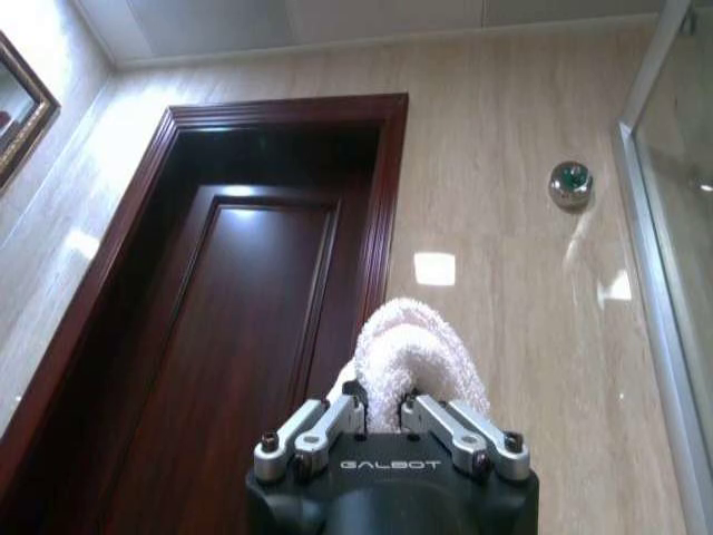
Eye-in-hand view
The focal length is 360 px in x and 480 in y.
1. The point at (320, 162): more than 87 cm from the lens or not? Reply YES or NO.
YES
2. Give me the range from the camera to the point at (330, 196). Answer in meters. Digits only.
1.097
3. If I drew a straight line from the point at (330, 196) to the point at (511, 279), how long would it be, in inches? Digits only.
22.1
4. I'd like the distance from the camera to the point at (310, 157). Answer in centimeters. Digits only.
113.0
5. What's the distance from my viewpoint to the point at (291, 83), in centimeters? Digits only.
121.5
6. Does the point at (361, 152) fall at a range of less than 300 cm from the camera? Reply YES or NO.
YES
